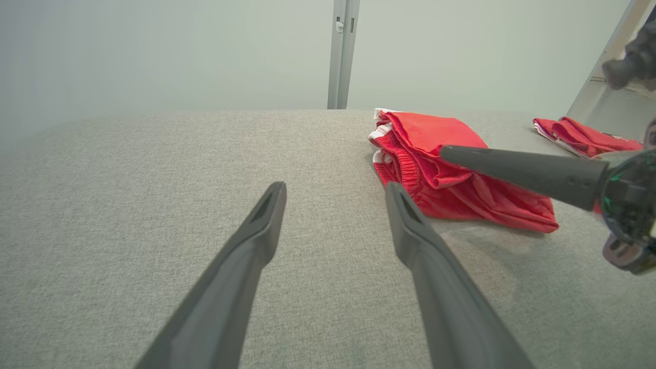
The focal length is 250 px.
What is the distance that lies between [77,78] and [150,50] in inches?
8.12

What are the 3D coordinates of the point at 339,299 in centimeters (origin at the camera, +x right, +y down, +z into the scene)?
(0.9, 9.1, 18.3)

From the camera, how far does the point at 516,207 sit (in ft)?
0.77

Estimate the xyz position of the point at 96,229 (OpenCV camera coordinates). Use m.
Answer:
(-0.199, 0.046, 0.207)

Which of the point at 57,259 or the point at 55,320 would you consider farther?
the point at 57,259

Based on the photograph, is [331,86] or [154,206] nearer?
[154,206]

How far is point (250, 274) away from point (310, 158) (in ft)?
0.80

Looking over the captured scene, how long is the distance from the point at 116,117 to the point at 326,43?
1.700 feet

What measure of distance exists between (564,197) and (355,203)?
16.0 centimetres

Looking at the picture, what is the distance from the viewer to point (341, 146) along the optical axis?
342mm

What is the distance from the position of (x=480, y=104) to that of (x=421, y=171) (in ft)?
2.86

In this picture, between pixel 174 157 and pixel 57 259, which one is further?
pixel 174 157

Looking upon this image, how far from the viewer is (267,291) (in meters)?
0.18

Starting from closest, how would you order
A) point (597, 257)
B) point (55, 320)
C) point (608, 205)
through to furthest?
point (608, 205)
point (55, 320)
point (597, 257)

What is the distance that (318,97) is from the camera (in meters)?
0.76

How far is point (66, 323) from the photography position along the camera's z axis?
0.15 meters

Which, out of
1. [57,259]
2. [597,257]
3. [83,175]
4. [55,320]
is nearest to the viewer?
[55,320]

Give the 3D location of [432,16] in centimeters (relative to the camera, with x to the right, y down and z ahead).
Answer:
(29.8, -45.4, 69.7)

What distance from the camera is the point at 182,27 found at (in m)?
0.59

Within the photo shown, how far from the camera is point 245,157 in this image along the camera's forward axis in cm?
30.3

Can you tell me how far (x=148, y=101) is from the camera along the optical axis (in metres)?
0.68

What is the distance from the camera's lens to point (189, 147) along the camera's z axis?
1.030 ft

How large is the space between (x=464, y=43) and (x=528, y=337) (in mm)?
834
